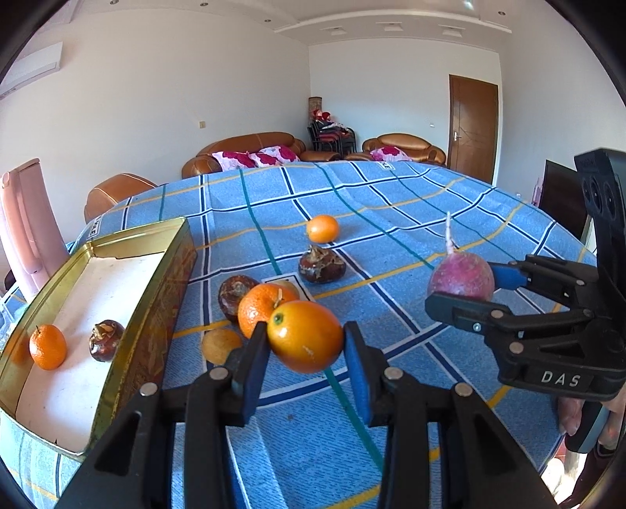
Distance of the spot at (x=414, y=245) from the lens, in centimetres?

I'd say 27.7 cm.

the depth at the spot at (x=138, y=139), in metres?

I'd estimate 1.741 m.

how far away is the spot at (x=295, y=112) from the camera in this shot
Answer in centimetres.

355.1 cm.

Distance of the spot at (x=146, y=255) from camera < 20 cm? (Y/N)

N

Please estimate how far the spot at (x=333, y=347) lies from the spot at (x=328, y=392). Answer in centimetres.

I get 5.2 cm.

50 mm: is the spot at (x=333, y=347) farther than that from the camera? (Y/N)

Y

